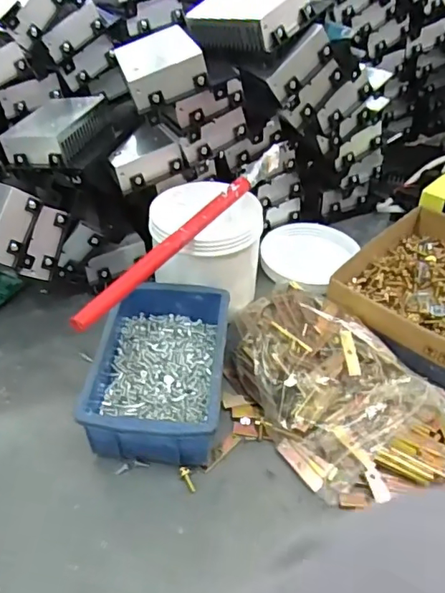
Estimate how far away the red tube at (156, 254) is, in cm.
39.3
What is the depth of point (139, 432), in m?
0.376
